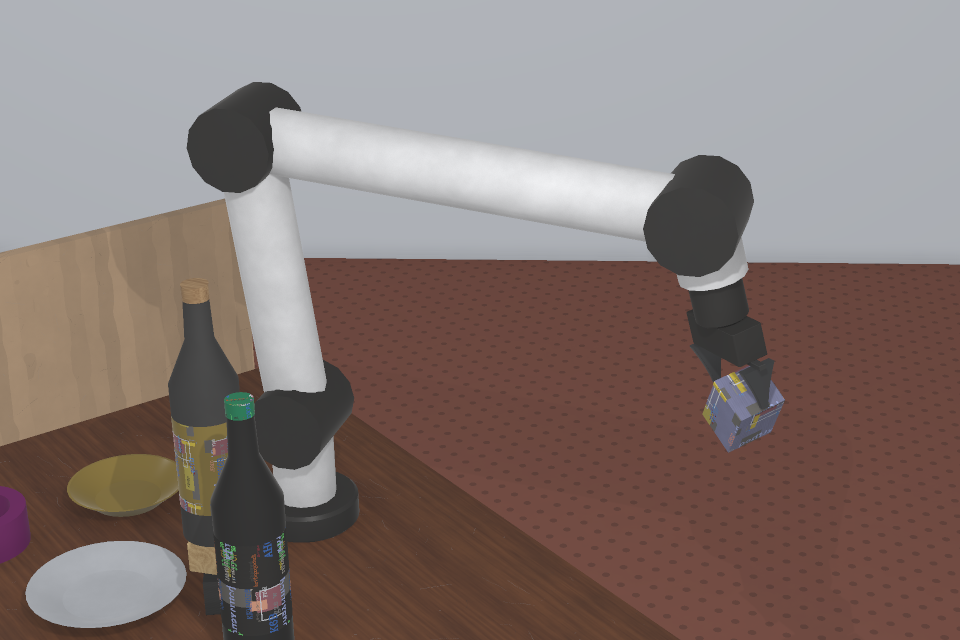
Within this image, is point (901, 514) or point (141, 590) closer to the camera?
point (141, 590)

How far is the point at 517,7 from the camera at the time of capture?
4.283m

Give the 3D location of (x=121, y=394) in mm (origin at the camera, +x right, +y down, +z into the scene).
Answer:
(-522, 108, 2472)

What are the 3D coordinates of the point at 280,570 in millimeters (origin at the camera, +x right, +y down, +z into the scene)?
(-209, 262, 1779)

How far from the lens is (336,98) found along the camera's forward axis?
4.414 metres

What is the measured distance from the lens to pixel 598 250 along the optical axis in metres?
4.538

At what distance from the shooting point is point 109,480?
2.168 metres

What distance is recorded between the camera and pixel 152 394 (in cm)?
250.3

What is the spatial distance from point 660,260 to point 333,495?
55.6cm

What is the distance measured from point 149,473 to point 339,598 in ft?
1.260

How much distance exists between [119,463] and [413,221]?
7.921 ft

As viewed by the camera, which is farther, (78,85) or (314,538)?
(78,85)

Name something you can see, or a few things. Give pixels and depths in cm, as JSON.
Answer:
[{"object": "box", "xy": [740, 411], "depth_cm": 181.3}, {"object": "bottle", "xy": [199, 412], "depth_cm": 181.3}]

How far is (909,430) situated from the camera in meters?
3.645

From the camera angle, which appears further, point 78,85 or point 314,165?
point 78,85

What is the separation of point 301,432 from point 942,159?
2824mm

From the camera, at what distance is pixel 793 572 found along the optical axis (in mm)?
3146

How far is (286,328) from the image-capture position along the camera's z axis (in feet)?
6.404
